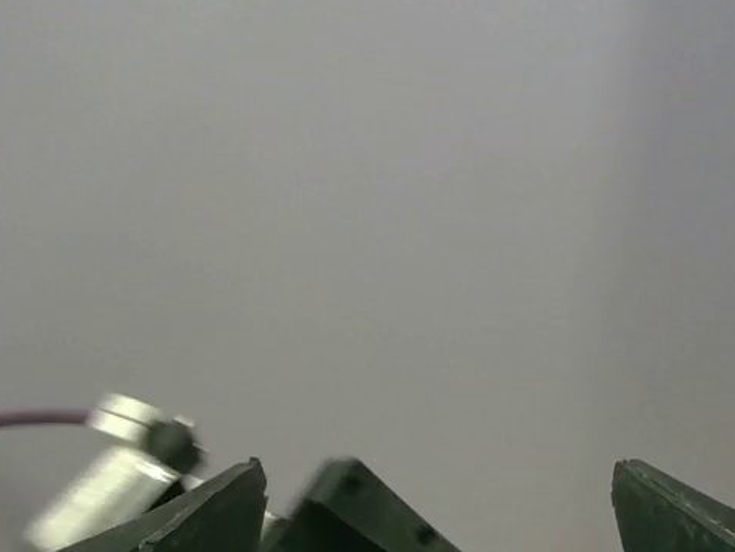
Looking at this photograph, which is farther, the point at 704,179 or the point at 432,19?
the point at 704,179

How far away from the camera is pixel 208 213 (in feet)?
1.995

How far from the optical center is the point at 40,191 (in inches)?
22.87

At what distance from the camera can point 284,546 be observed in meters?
0.240

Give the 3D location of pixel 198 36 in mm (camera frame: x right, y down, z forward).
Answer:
(-137, -197, 583)

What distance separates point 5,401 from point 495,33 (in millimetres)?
544

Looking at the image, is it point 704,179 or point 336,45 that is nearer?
point 336,45

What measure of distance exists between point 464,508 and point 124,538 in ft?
2.160

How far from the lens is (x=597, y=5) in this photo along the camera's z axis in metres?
0.645

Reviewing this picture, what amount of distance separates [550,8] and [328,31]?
0.216 meters

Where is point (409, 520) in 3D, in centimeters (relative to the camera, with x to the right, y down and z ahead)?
(1.6, 9.2, 24.7)

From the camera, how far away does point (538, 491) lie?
717 millimetres

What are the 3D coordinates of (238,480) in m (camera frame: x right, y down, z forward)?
(-0.024, 0.038, 0.126)

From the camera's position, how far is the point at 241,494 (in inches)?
5.03

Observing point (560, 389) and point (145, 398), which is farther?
point (560, 389)

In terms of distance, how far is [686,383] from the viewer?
2.402ft

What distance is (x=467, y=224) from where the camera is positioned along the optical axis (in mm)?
655

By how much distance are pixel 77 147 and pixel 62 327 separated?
0.152 meters

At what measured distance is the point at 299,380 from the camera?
2.122 feet

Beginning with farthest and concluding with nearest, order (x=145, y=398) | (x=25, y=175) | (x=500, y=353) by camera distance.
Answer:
(x=500, y=353) → (x=145, y=398) → (x=25, y=175)

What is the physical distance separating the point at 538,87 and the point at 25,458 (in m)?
0.579

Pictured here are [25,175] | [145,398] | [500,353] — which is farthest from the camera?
[500,353]

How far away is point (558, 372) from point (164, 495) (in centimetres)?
55.4
